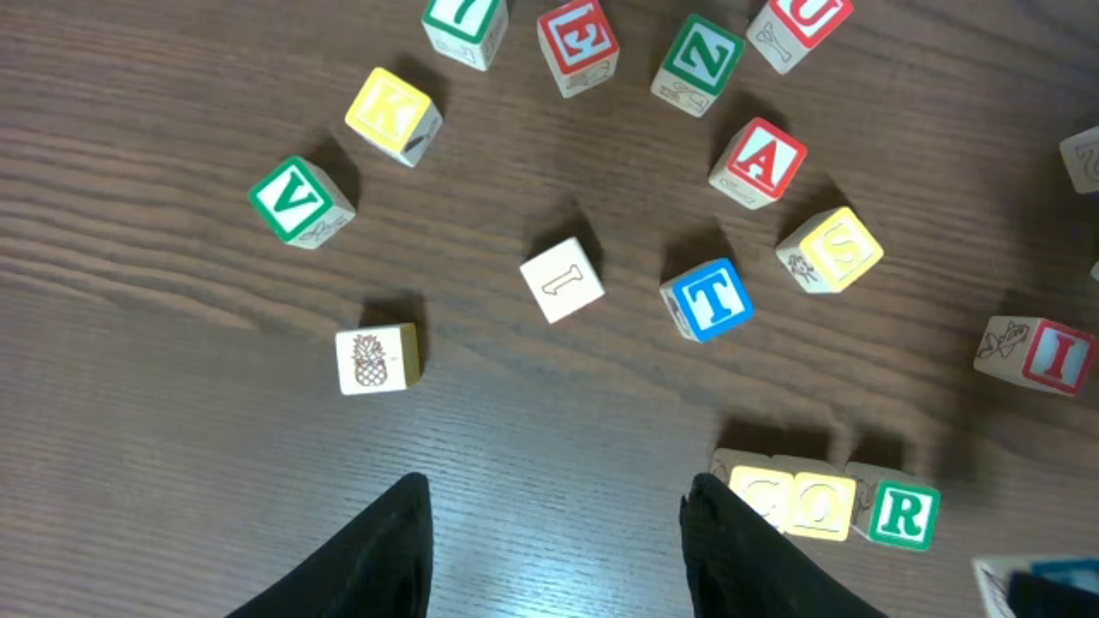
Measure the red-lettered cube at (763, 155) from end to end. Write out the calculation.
Actual span ≈ 3.7 cm
Endpoints: (736, 199), (780, 130)
Span in pixels = √((780 - 736)² + (199 - 130)²) = 82 px
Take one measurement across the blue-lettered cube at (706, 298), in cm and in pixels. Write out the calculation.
Actual span ≈ 3.3 cm
Endpoints: (692, 269), (724, 334)
Span in pixels = √((724 - 692)² + (334 - 269)²) = 72 px
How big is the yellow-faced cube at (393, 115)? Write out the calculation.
Actual span ≈ 3.9 cm
Endpoints: (359, 94), (432, 140)
Span in pixels = √((432 - 359)² + (140 - 94)²) = 86 px
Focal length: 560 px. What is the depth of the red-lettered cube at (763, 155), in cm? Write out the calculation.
Depth = focal length · actual span / span in pixels = 560 · 3.7 / 82 = 25.3 cm
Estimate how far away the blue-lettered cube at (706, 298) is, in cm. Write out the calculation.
Depth = focal length · actual span / span in pixels = 560 · 3.3 / 72 = 25.7 cm
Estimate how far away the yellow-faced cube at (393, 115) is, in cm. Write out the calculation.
Depth = focal length · actual span / span in pixels = 560 · 3.9 / 86 = 25.4 cm
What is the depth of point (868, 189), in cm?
28.7
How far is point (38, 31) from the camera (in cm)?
28.3
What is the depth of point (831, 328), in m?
0.289
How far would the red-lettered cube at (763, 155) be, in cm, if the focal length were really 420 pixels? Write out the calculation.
Depth = focal length · actual span / span in pixels = 420 · 3.7 / 82 = 19.0 cm
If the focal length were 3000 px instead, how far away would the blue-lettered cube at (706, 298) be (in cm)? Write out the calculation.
Depth = focal length · actual span / span in pixels = 3000 · 3.3 / 72 = 137.5 cm
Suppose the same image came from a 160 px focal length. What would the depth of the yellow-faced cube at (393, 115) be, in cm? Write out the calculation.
Depth = focal length · actual span / span in pixels = 160 · 3.9 / 86 = 7.3 cm
